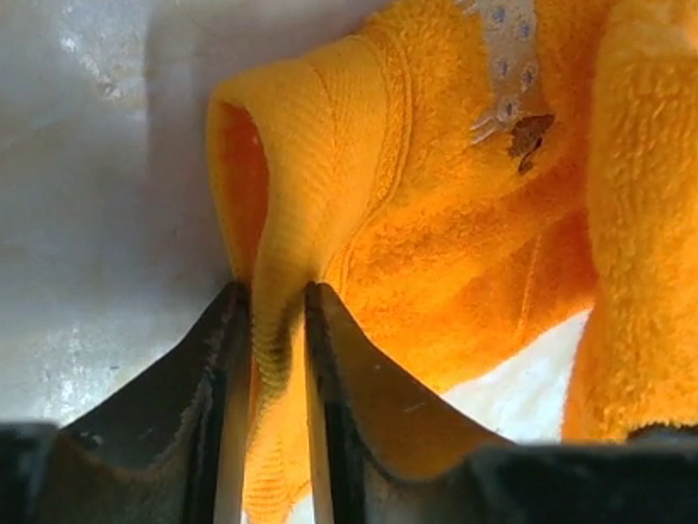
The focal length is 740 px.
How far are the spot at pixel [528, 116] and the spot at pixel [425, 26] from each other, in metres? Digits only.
0.036
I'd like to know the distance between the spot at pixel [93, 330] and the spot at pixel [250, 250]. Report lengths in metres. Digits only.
0.032
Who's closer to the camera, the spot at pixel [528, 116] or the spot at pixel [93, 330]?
spot at pixel [93, 330]
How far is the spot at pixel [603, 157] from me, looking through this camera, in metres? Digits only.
0.130
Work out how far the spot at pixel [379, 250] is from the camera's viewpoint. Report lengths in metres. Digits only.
0.154
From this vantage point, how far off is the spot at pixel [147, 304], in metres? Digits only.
0.136
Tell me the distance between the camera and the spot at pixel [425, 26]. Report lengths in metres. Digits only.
0.131
